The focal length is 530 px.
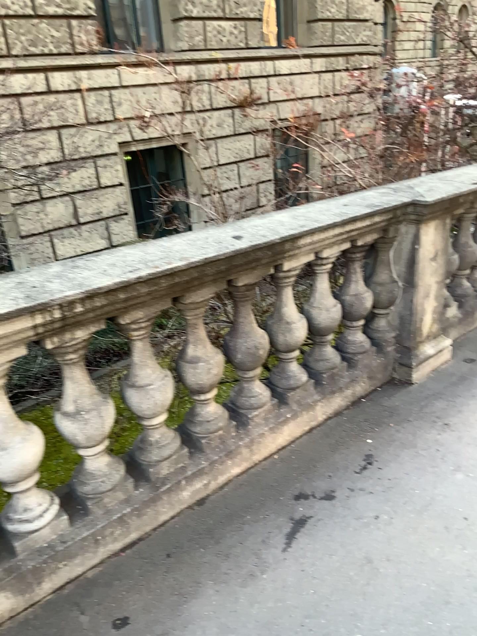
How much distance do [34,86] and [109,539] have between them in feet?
5.67

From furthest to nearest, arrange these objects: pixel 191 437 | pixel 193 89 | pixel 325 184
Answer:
1. pixel 325 184
2. pixel 193 89
3. pixel 191 437

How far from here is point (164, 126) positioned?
2570mm

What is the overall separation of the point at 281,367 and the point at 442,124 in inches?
89.8

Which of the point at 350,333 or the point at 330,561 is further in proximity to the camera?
the point at 350,333

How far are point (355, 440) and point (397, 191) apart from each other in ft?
4.11

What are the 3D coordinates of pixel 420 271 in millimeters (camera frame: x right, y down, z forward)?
(993, -219, 2857)

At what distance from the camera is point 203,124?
2645mm

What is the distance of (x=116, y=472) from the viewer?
1934 millimetres

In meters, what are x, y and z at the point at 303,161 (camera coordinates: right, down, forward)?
(0.40, -0.91, 3.20)

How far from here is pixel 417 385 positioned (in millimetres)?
2953

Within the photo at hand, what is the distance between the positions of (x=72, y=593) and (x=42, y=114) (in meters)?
1.74

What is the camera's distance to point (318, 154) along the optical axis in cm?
288

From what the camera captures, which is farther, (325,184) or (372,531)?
(325,184)

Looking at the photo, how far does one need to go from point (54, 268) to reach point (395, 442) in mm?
1729

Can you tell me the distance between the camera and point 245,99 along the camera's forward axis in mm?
2395

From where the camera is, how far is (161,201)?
3.45m

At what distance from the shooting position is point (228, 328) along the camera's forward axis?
2248 mm

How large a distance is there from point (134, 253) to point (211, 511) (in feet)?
3.54

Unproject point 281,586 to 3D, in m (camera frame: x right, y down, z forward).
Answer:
(0.15, 0.93, 1.77)

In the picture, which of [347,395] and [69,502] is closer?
[69,502]

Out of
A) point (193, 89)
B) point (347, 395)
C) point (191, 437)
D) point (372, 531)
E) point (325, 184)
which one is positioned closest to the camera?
point (372, 531)

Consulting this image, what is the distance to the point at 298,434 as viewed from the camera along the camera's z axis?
8.23 feet
